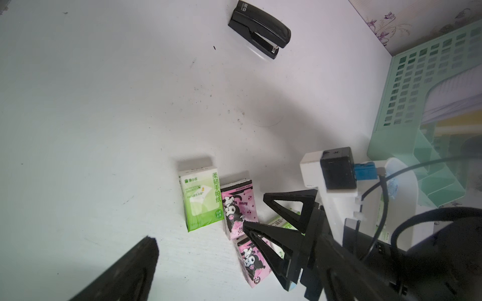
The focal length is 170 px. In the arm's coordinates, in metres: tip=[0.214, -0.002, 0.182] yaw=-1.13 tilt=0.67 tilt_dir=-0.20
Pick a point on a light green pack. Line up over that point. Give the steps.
Light green pack: at (199, 181)
Going straight down, the gripper lands at: (192, 194)
Offset right in the picture ≈ 0.011 m
Offset up in the picture ≈ 0.016 m
Picture right, in the arm's axes = (cos(yaw), sin(yaw)) = (cos(-1.13), sin(-1.13)) = (0.427, -0.904)
Picture up, in the arm's axes = (-sin(yaw), cos(yaw)) = (0.904, 0.427)
Move = offset right × picture right + offset up × picture up = 0.011 × (0.427, -0.904) + 0.016 × (0.904, 0.427) = (0.019, -0.003) m
New position = tip + move = (0.214, -0.002) + (0.019, -0.003) = (0.233, -0.005) m
Length of the move = √(0.019² + (-0.003)²) = 0.019 m
Lined up before the move (within 0.02 m)? 0.019 < 0.02, so yes
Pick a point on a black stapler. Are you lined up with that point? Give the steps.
Black stapler: at (255, 24)
Going straight down, the gripper lands at: (192, 194)
Offset right in the picture ≈ 0.097 m
Offset up in the picture ≈ 0.248 m
Picture right, in the arm's axes = (cos(yaw), sin(yaw)) = (cos(-1.13), sin(-1.13)) = (0.427, -0.904)
Picture up, in the arm's axes = (-sin(yaw), cos(yaw)) = (0.904, 0.427)
Move = offset right × picture right + offset up × picture up = 0.097 × (0.427, -0.904) + 0.248 × (0.904, 0.427) = (0.266, 0.018) m
New position = tip + move = (0.214, -0.002) + (0.266, 0.018) = (0.480, 0.016) m
Length of the move = √(0.266² + 0.018²) = 0.267 m
Lined up (within 0.02 m)? 0.267 ≥ 0.02, so no
